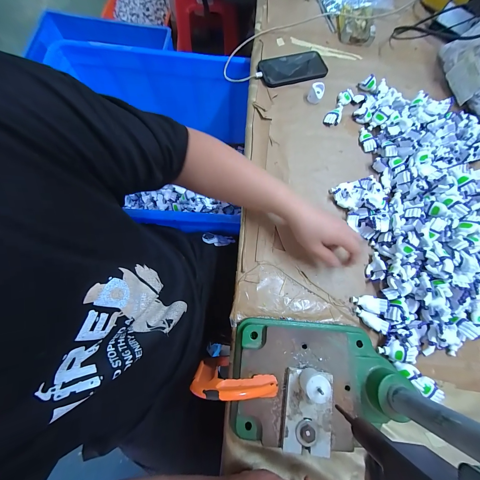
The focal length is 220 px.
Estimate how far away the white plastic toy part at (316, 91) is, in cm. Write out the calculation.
Opposite edges: (321, 81), (310, 103)
Physical size across the line of sight ≈ 5.5 cm
Size in pixels = √((321 - 310)² + (103 - 81)²) = 25 px
Depth = focal length · physical size / size in pixels = 220 · 5.5 / 25 = 48.4 cm
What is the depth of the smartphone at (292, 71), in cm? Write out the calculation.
Opposite edges: (261, 77), (326, 65)
Physical size across the line of sight ≈ 15.8 cm
Size in pixels = √((326 - 261)² + (77 - 65)²) = 66 px
Depth = focal length · physical size / size in pixels = 220 · 15.8 / 66 = 52.7 cm
